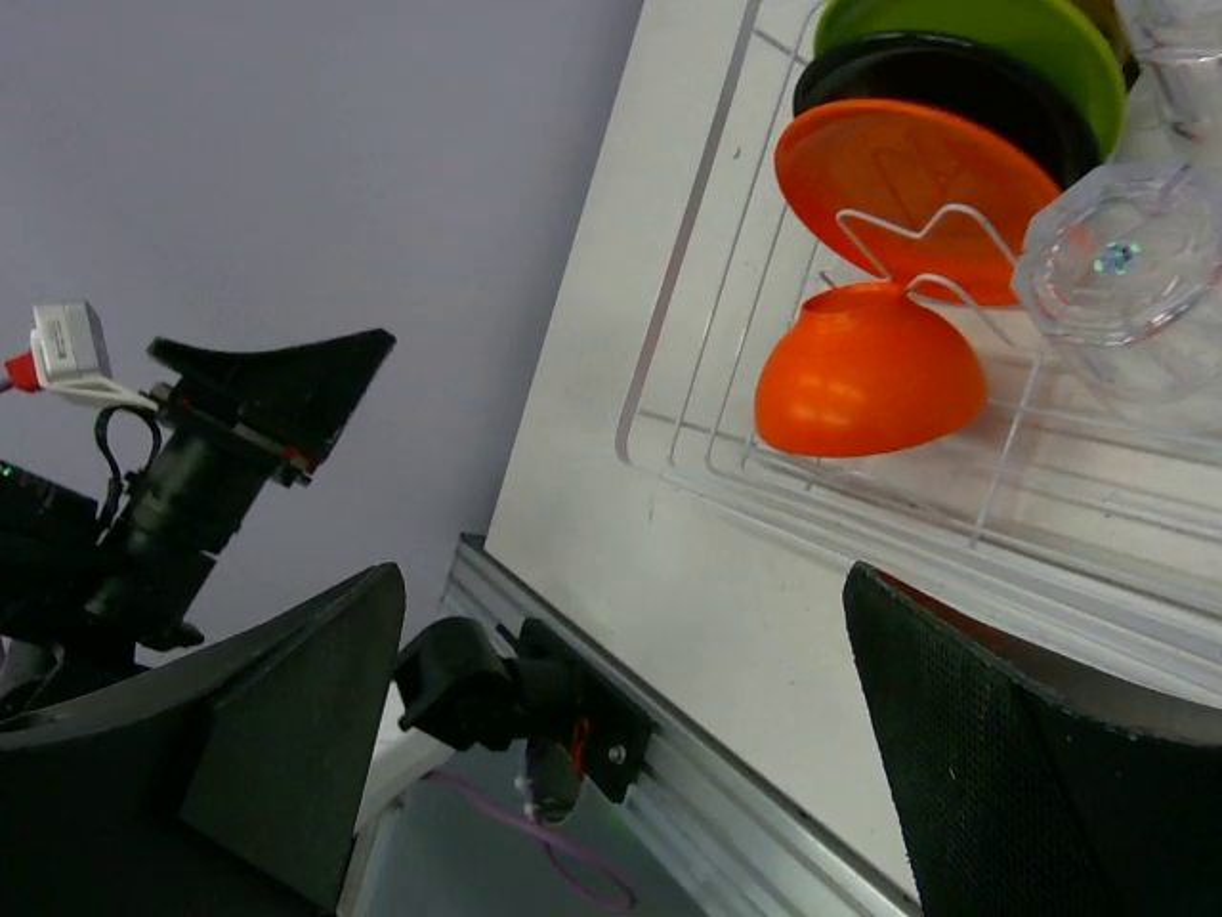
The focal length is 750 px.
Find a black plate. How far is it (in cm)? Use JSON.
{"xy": [974, 81], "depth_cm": 29.9}
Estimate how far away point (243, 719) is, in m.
0.087
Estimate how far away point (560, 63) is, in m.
0.792
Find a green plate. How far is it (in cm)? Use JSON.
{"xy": [1051, 37], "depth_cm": 28.9}
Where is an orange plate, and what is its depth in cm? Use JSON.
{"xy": [892, 161], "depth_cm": 34.2}
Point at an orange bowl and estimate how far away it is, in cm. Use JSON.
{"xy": [871, 373], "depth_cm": 33.1}
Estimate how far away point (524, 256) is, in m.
0.822
